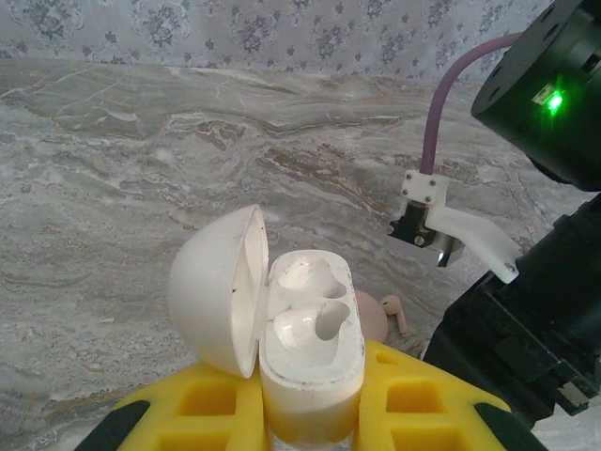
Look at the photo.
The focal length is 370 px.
Would the charging case make it through a 2 centimetres-wide passage? (yes/no) no
How far away from the viewer does the charging case sit? From the viewpoint of this photo, the charging case is 6.3 centimetres away.
